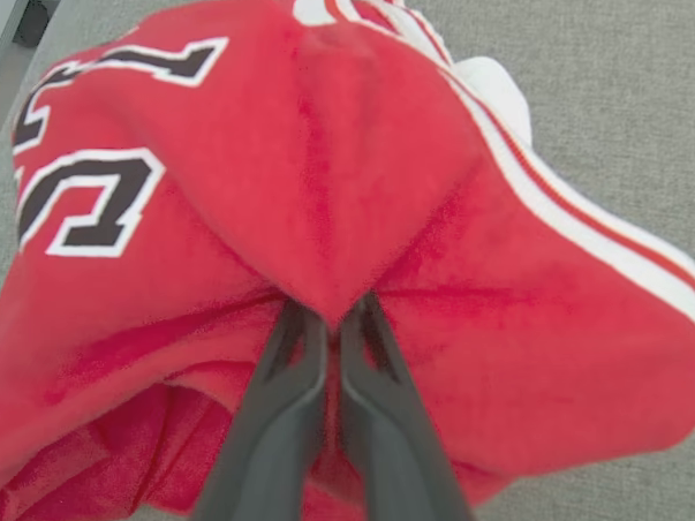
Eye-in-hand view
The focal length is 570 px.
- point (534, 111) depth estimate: 22 cm
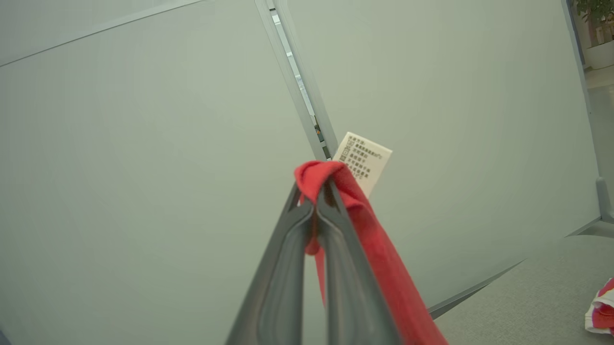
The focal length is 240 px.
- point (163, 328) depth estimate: 67 cm
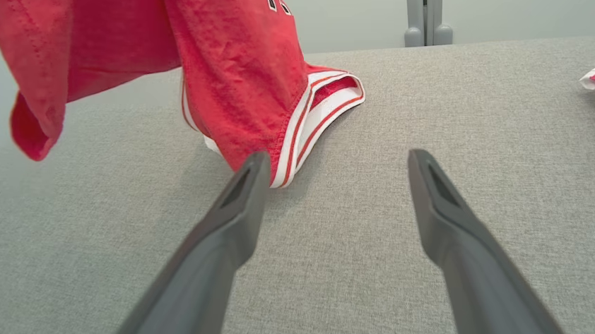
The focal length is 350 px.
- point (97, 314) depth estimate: 29 cm
